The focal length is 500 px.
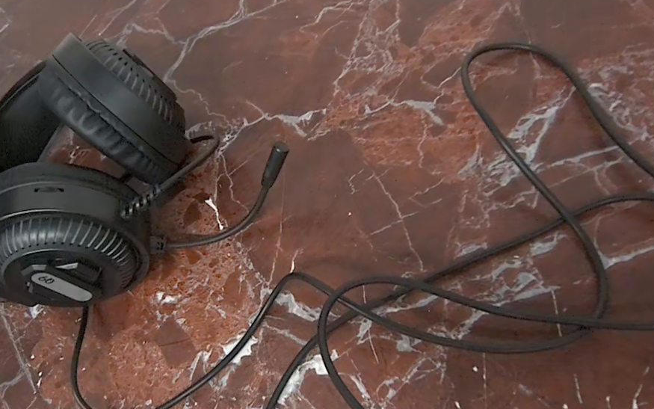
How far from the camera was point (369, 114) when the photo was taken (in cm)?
33.7

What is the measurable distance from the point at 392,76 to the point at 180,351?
0.216 metres

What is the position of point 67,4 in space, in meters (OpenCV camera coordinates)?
(-0.265, -0.188, 0.505)

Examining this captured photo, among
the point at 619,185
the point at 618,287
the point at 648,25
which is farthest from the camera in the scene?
the point at 648,25

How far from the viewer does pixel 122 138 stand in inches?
11.18

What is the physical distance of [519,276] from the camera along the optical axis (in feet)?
0.874

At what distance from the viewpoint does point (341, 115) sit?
343 mm

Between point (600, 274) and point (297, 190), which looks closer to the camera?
point (600, 274)

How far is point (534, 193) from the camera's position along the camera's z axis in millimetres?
283

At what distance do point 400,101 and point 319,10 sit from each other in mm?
108

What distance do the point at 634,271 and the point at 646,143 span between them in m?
0.066

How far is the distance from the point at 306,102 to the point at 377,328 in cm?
15.8

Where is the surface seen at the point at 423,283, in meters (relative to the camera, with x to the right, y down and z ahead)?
(0.048, 0.039, 0.260)

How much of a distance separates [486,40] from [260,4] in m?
0.183

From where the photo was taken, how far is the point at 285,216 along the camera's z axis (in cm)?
32.3

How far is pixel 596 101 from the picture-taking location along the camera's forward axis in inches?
11.61

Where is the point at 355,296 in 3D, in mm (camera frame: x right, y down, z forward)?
(15, 50, 287)

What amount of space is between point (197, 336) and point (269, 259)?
0.064m

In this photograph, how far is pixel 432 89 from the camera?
0.331 m

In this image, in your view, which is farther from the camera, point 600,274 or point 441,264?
point 441,264

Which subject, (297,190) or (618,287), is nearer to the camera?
(618,287)

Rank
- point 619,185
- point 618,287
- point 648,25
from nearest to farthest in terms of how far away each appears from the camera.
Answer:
point 618,287
point 619,185
point 648,25

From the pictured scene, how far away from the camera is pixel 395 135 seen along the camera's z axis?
1.063 feet
